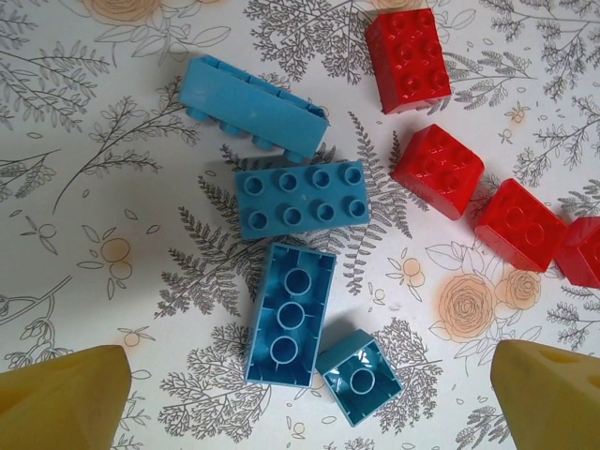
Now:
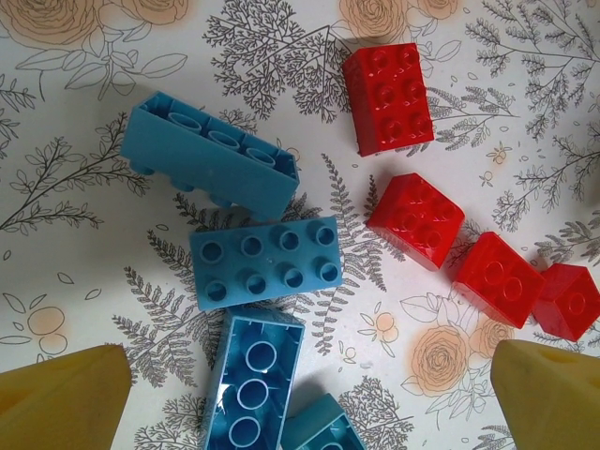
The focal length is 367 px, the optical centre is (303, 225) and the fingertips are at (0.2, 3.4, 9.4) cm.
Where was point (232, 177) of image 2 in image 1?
[272, 118]
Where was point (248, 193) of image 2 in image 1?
[285, 133]
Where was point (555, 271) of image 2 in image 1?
[579, 224]
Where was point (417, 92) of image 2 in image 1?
[434, 50]
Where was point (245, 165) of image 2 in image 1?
[283, 107]
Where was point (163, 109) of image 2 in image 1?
[213, 65]
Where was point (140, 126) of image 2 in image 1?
[195, 74]
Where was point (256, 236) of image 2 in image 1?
[292, 173]
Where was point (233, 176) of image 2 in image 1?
[272, 117]
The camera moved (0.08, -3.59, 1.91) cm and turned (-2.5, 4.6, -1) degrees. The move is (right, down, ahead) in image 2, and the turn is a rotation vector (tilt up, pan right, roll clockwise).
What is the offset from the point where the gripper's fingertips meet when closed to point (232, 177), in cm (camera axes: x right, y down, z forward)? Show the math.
Match in image 1: (272, 118)
Lens distortion: small
Corrected for the turn = (272, 118) rotated by (2.5, -4.6, 1) degrees = (243, 98)
Shift in y = 98 - 177 = -79 px
Pixels from centre = 98 - 225 = -127 px
Depth = (focal length × move down - pixels from centre × move ahead) / shift = (367 × (-3.59) - (-127) × 1.91) / (-79) = (-1317.53 - (-242.57)) / (-79) = -1074.96 / (-79) = 13.6 cm
Right of the camera = (x - centre x) × depth / focal length = (232 - 303) × 13.6 / 367 = -2.6 cm
Down from the camera = (y - centre y) × depth / focal length = (177 - 225) × 13.6 / 367 = -1.8 cm
From the fingertips = (right, down, depth) - fingertips = (-2.6, -1.8, 13.6) - (0.2, 3.4, 9.4) = (-2.8, -5.2, 4.2) cm
Between the fingers? no
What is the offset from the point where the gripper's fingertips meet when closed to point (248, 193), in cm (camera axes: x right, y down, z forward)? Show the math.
Match in image 1: (285, 133)
Lens distortion: small
Corrected for the turn = (285, 133) rotated by (2.5, -4.6, 1) degrees = (257, 114)
Shift in y = 114 - 193 = -79 px
Pixels from centre = 114 - 225 = -111 px
Depth = (focal length × move down - pixels from centre × move ahead) / shift = (367 × (-3.59) - (-111) × 1.91) / (-79) = (-1317.53 - (-212.01)) / (-79) = -1105.52 / (-79) = 14.0 cm
Right of the camera = (x - centre x) × depth / focal length = (248 - 303) × 14.0 / 367 = -2.1 cm
Down from the camera = (y - centre y) × depth / focal length = (193 - 225) × 14.0 / 367 = -1.2 cm
From the fingertips = (right, down, depth) - fingertips = (-2.1, -1.2, 14.0) - (0.2, 3.4, 9.4) = (-2.3, -4.6, 4.6) cm
Between the fingers? no
